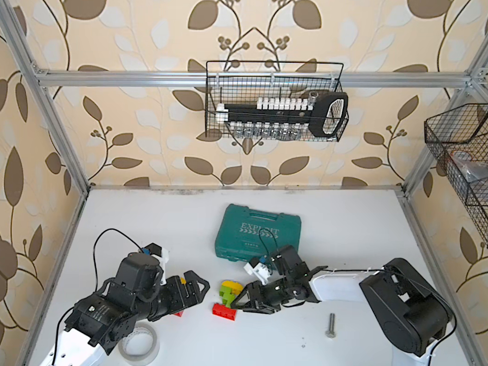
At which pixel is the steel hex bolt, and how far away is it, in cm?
(330, 333), 88.1 cm
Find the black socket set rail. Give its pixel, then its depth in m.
(324, 113), 0.850 m
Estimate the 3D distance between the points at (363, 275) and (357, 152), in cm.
65.9
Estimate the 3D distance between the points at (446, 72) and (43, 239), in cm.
123.8
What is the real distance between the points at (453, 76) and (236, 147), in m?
0.635
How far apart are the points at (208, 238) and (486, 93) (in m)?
0.839
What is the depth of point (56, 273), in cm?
106.8
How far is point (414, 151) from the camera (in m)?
1.141
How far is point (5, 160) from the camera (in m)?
0.845
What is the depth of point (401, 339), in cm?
52.3
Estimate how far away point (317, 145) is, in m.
1.133
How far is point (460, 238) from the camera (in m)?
1.012
